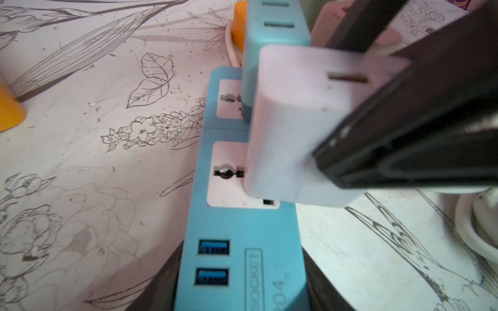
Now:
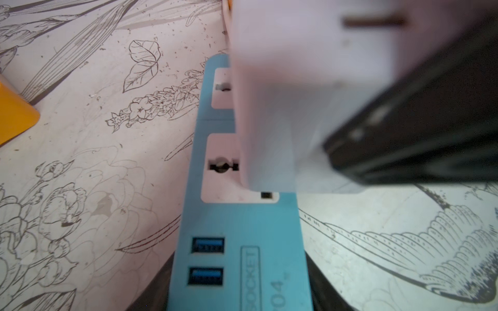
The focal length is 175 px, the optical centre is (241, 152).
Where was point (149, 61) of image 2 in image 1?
[161, 79]
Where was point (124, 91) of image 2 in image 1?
[127, 106]
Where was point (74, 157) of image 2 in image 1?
[56, 173]
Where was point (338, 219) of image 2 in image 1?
hidden
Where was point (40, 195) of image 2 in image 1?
[5, 215]
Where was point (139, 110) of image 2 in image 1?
[141, 132]
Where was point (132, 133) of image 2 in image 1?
[128, 157]
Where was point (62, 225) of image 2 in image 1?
[24, 258]
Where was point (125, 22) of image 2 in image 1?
[141, 32]
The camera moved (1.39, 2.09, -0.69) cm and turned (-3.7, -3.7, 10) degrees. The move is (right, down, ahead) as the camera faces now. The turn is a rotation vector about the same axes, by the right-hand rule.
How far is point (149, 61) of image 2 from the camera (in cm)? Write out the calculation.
In image 1: (161, 79)
Lens distortion: small, but non-square pixels can throw off triangulation
Estimated depth: about 16.1 cm
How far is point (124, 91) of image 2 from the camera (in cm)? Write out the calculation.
In image 1: (127, 106)
Lens distortion: small
Corrected for the turn = (127, 106) rotated by (3.7, 3.7, -10) degrees = (134, 115)
Disparity in y = 115 - 91 = 24 px
Pixels from centre = 115 - 152 = -37 px
Depth = (focal length * move down - pixels from centre * move ahead) / disparity = (175 * 2.09 - (-37) * (-0.69)) / 24 = (365.75 - 25.53) / 24 = 340.22 / 24 = 14.2 cm
